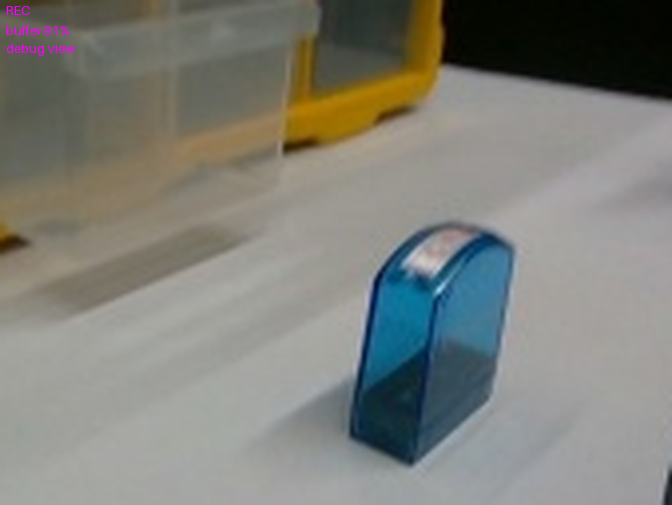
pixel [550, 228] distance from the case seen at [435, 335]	21.2 cm
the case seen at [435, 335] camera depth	23.4 cm
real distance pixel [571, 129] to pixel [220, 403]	39.1 cm
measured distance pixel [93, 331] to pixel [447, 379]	12.8 cm
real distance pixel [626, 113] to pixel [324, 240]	32.4 cm
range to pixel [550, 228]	43.1 cm
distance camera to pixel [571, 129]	59.2 cm
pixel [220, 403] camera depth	26.7 cm
